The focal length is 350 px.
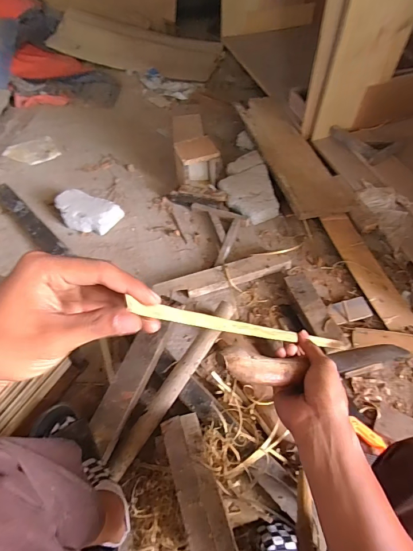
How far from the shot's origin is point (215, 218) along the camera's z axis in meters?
1.123

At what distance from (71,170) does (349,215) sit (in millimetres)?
1039

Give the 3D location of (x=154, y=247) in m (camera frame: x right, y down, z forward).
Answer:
(-0.169, -0.091, 1.119)

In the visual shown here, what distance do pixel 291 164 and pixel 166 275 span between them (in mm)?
583

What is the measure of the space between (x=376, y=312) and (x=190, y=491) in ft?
2.079

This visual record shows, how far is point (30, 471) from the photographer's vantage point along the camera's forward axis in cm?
37.7

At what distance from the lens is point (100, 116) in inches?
60.80

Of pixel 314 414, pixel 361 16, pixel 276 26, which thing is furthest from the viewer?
pixel 276 26

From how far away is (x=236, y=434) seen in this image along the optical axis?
0.718 m

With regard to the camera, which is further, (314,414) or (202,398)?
(202,398)

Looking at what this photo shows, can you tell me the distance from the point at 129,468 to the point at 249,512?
0.854 ft

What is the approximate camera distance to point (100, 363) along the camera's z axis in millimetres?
899

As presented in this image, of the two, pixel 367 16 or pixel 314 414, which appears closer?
pixel 314 414

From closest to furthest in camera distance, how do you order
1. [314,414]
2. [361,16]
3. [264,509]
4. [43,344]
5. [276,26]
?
[43,344] < [314,414] < [264,509] < [361,16] < [276,26]

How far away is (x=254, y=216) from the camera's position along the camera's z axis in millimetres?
1126

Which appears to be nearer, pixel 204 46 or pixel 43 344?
pixel 43 344

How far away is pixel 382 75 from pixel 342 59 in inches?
7.35

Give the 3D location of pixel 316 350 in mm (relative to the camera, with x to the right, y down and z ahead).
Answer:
(135, 92, 427)

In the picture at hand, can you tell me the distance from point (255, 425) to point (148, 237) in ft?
2.189

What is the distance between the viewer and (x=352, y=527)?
308 mm

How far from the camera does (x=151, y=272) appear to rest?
3.474 feet

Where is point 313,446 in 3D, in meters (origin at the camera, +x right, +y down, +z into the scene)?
(0.108, 0.173, 0.351)

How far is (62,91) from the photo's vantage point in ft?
5.475
